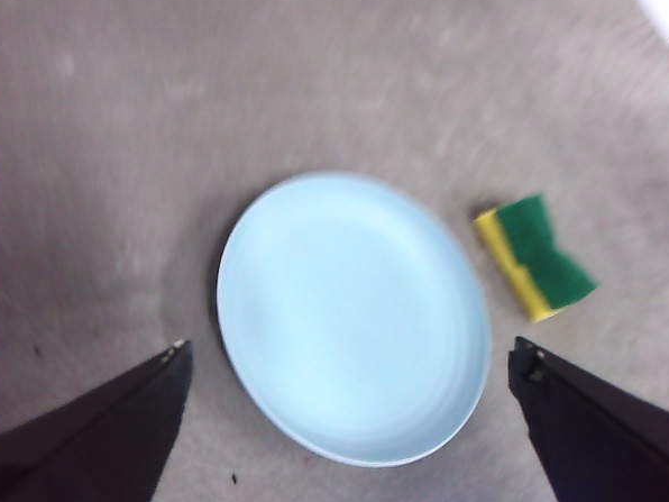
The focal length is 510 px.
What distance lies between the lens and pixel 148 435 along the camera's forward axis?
0.108m

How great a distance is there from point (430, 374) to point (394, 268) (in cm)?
8.3

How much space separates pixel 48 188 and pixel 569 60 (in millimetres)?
638

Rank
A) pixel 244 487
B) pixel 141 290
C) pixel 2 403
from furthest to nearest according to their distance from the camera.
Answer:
pixel 141 290 → pixel 244 487 → pixel 2 403

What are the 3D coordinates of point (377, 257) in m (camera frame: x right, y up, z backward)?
(0.033, -0.005, -0.387)

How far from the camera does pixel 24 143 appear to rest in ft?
1.040

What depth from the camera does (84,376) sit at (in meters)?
0.276

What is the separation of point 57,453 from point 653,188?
707 mm

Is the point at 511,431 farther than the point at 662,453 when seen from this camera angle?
Yes

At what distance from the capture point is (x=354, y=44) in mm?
491

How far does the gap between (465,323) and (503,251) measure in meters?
0.092

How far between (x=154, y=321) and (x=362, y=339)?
0.444ft

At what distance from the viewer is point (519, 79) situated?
0.594 meters

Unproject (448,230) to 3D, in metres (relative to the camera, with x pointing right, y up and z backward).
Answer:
(0.099, 0.018, -0.441)

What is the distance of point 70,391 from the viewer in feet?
0.886

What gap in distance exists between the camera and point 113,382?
0.351 feet

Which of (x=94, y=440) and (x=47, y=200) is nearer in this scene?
(x=94, y=440)

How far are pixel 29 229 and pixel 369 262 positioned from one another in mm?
218

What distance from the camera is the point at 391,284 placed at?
1.254 ft

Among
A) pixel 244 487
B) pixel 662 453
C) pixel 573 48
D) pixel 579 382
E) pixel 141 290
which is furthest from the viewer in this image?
pixel 573 48

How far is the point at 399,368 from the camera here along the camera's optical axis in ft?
1.161

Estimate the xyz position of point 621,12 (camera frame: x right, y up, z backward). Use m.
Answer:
(0.470, 0.391, -0.825)

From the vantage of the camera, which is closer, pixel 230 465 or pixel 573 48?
pixel 230 465
